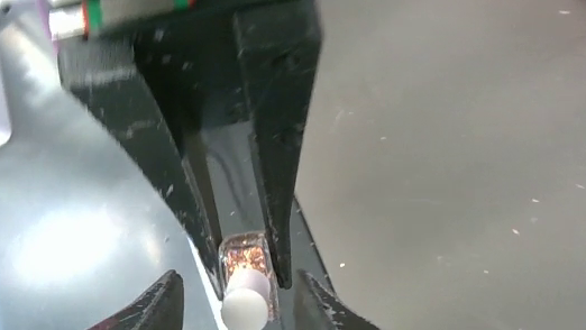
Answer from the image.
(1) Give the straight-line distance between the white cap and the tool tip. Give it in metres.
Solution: 0.013 m
